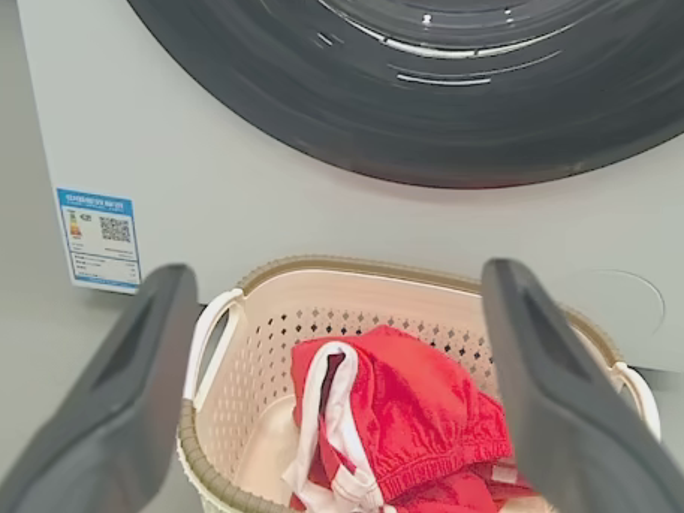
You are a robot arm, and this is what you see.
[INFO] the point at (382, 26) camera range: 48 cm
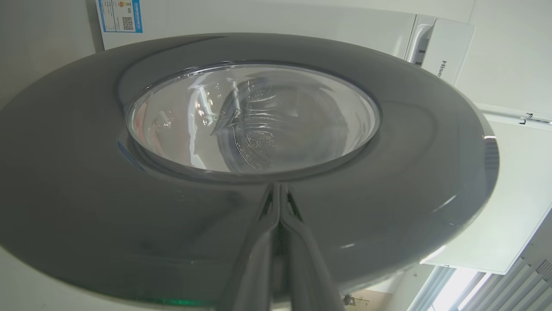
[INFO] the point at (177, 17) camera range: 42 cm
